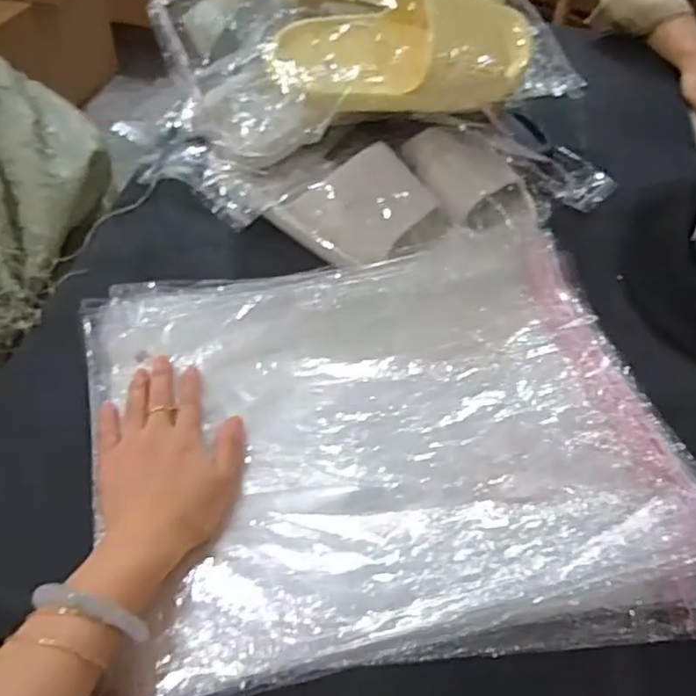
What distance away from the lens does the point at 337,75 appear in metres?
0.590

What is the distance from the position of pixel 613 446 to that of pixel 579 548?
3.40 inches

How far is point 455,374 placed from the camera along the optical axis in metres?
0.510

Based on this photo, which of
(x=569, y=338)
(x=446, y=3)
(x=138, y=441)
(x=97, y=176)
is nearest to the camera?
(x=138, y=441)

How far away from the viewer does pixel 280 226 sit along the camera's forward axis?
64.5 centimetres

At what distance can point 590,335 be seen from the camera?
1.741 ft

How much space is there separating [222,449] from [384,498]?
0.394 ft

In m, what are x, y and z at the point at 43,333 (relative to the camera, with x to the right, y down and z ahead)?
(-0.259, -0.011, 0.557)

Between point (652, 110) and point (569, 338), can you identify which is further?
point (652, 110)

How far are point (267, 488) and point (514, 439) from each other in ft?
0.602

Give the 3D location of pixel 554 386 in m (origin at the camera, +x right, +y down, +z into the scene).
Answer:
(0.160, 0.031, 0.497)

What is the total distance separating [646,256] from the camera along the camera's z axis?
623 millimetres

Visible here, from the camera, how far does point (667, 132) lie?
85.4cm

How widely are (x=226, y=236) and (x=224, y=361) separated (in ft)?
0.659

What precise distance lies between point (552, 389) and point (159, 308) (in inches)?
12.66

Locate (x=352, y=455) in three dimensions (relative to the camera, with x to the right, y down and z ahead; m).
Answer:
(0.004, 0.079, 0.467)

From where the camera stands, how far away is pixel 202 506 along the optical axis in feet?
1.375

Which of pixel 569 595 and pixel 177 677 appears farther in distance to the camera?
pixel 569 595

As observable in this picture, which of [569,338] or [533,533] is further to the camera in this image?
[569,338]

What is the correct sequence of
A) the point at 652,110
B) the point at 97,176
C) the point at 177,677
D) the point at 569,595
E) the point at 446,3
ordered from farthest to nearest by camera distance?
the point at 652,110 → the point at 97,176 → the point at 446,3 → the point at 569,595 → the point at 177,677

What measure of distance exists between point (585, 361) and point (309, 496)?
0.244m

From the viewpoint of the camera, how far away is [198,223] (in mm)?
687

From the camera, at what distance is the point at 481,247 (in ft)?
1.911
